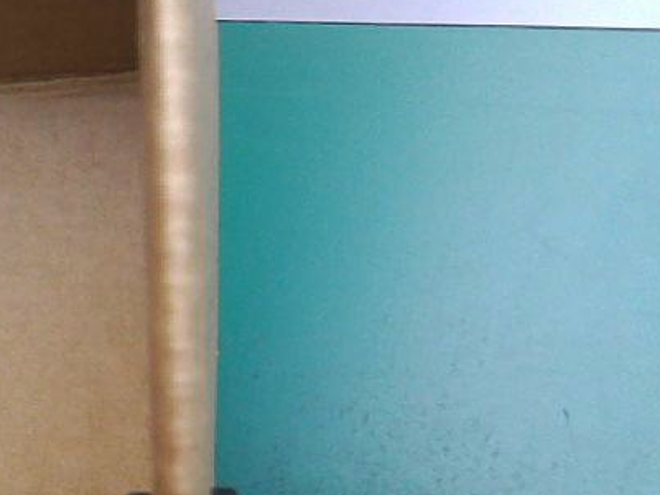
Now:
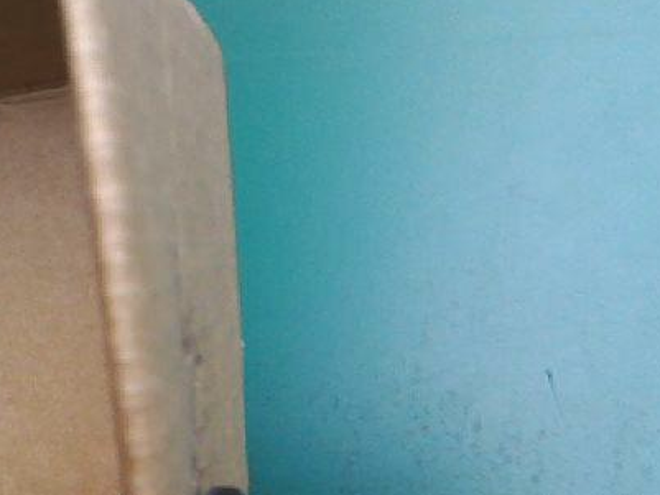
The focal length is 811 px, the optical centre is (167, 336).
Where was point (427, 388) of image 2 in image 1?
[452, 413]
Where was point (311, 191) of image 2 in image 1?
[359, 223]
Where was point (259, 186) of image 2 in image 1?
[310, 213]
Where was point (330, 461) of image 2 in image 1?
[355, 470]
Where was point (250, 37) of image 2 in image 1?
[314, 77]
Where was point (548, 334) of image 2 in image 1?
[568, 377]
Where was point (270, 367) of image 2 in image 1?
[306, 379]
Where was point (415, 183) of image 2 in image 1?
[457, 227]
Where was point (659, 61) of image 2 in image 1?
out of view
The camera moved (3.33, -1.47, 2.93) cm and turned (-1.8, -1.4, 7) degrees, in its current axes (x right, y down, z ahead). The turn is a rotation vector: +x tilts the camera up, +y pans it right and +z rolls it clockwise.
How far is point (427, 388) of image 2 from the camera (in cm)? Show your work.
In image 1: (452, 413)
Lens distortion: small
Corrected for the turn = (452, 413) rotated by (1.8, 1.4, -7) degrees = (480, 351)
Shift in x = 480 - 427 = 53 px
Pixels from centre = 480 - 167 = 313 px
Depth = (focal length · move right - pixels from centre · move ahead) / shift = (811 · 3.33 - 313 · 2.93) / 53 = (2700.63 - 917.09) / 53 = 1783.54 / 53 = 33.7 cm
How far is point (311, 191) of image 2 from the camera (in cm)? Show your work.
In image 1: (359, 223)
Lens distortion: small
Corrected for the turn = (359, 223) rotated by (1.8, 1.4, -7) degrees = (364, 172)
Shift in x = 364 - 311 = 53 px
Pixels from centre = 364 - 167 = 197 px
Depth = (focal length · move right - pixels from centre · move ahead) / shift = (811 · 3.33 - 197 · 2.93) / 53 = (2700.63 - 577.21) / 53 = 2123.42 / 53 = 40.1 cm
